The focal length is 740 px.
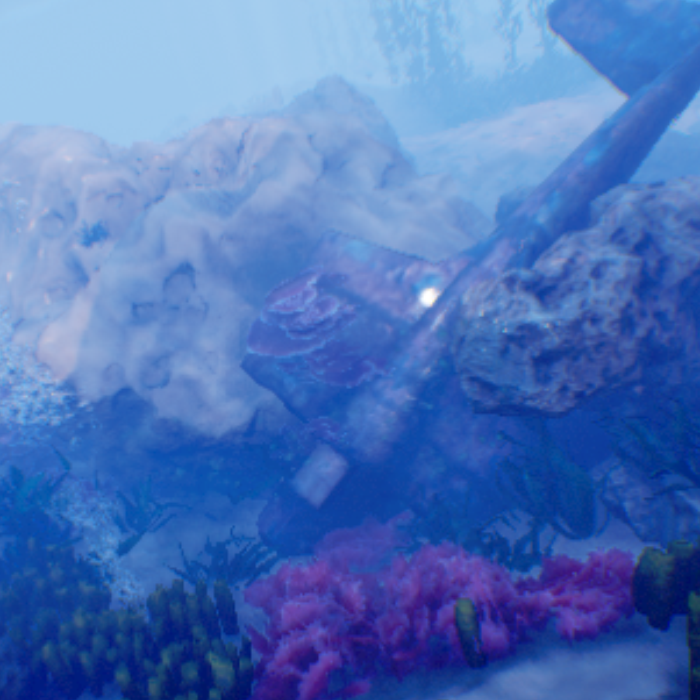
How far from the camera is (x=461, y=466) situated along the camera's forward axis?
10139mm

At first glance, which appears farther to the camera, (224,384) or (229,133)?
(229,133)

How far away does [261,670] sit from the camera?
6456 mm

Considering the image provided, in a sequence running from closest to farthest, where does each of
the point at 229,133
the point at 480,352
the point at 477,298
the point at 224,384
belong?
the point at 480,352
the point at 477,298
the point at 224,384
the point at 229,133

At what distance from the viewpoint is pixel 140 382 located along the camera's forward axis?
38.8 feet

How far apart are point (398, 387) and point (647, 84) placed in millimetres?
5117

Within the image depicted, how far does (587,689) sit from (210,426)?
24.8ft

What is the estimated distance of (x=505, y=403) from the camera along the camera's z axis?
26.8ft

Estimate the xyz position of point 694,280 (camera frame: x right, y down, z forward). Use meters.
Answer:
(3.57, -0.67, 8.74)

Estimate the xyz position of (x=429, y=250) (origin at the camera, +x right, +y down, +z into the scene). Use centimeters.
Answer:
(118, -154, 1261)

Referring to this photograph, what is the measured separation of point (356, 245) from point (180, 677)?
7009 millimetres

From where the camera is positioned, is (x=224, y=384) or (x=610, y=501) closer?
(x=610, y=501)

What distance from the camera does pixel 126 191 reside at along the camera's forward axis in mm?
14815

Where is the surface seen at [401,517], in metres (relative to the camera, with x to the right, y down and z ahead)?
(0.69, 2.47, 10.82)

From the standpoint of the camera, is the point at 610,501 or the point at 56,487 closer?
the point at 610,501

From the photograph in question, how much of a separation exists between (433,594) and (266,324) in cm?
588

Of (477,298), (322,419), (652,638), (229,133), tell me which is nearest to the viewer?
(652,638)

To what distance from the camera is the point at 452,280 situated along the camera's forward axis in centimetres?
1071

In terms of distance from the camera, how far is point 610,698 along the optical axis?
4.84 meters

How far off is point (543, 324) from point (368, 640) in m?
3.65

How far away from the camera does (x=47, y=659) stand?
6621 millimetres

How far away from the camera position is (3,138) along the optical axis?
16650mm

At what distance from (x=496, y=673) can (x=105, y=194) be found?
1232 centimetres
